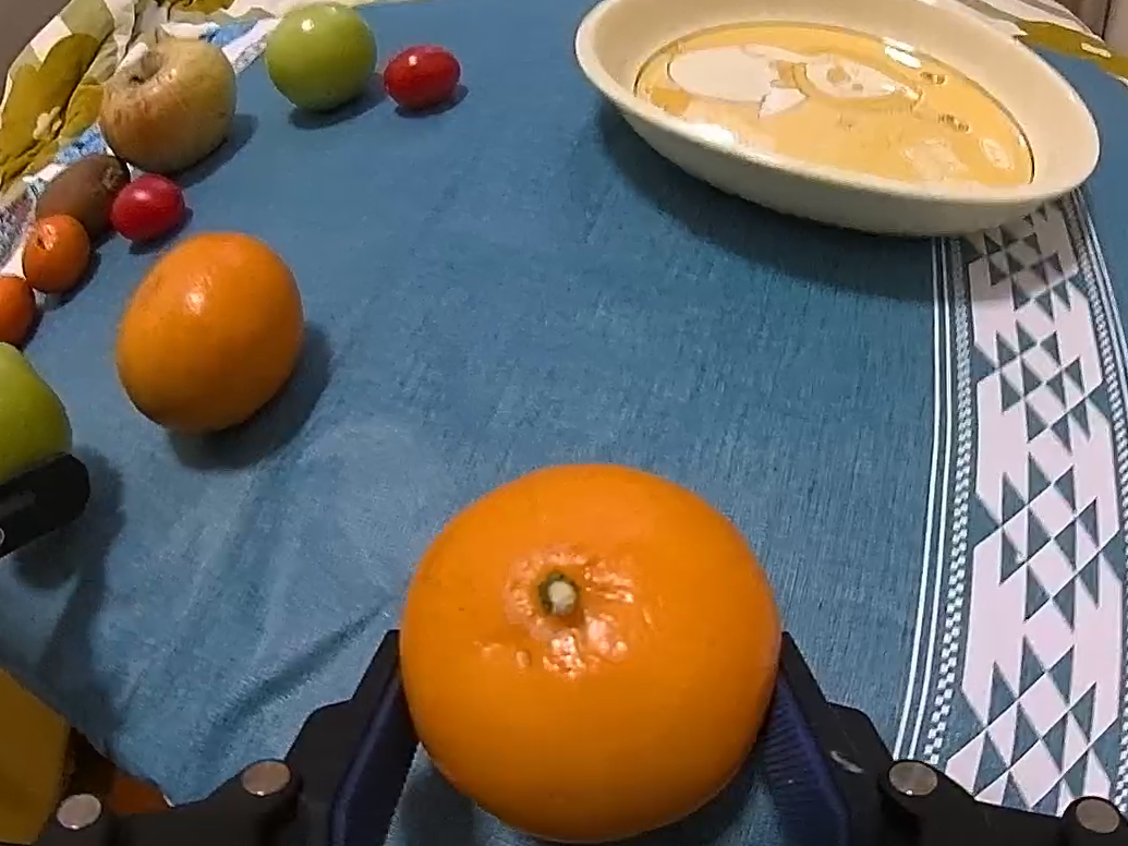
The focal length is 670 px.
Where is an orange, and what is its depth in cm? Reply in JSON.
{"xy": [591, 628], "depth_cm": 8.5}
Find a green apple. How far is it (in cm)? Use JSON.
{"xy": [324, 48], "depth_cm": 23.5}
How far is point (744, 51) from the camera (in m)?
0.246
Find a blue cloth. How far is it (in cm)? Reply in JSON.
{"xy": [996, 466], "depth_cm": 14.4}
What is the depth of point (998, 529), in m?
0.136
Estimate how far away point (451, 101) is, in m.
0.257
